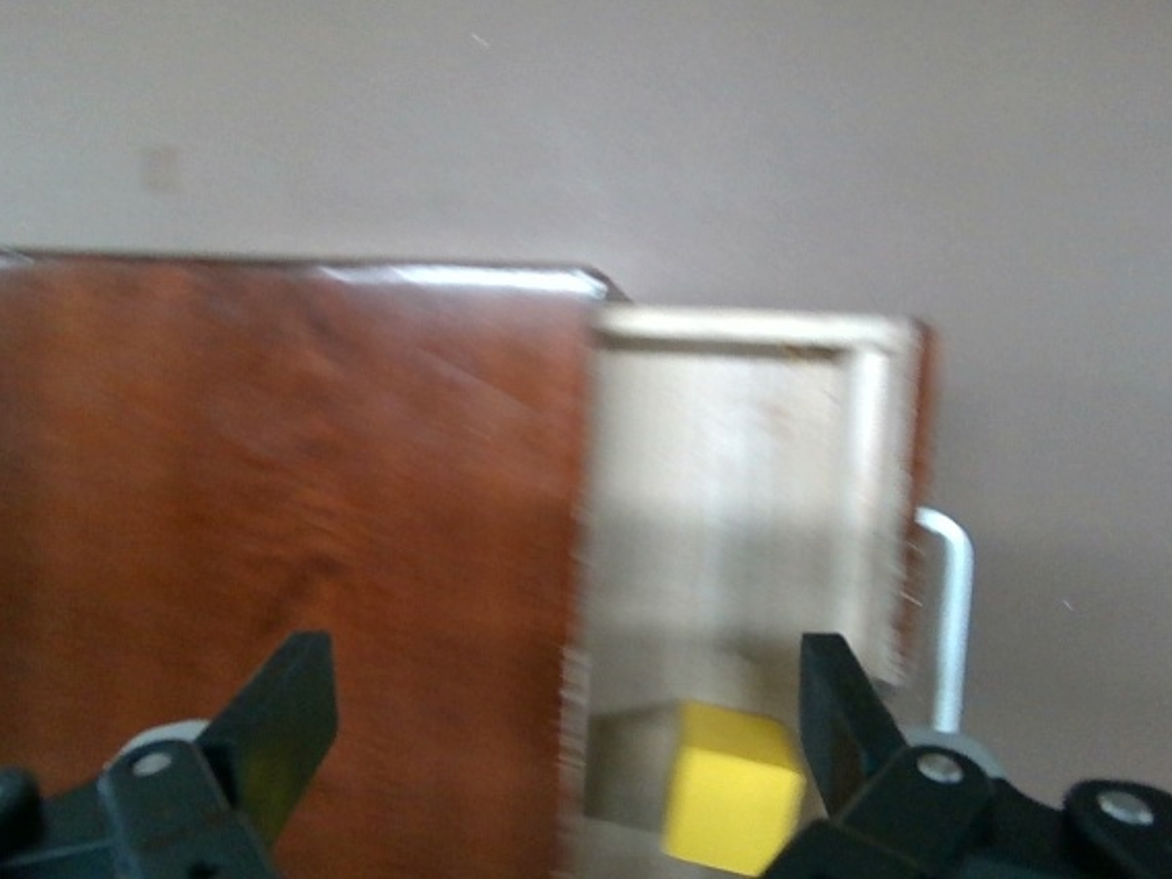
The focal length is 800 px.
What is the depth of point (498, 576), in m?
0.301
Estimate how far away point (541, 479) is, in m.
0.296
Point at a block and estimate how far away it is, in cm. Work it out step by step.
Location: (729, 787)
Opposite edges: (671, 779), (800, 806)
Size in pixels = √((800 - 671)² + (806 - 779)²) = 132 px
Physical size ≈ 5.2 cm
Depth = focal length × physical size / size in pixels = 800 × 5.2 / 132 = 31.5 cm
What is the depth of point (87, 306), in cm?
31.5
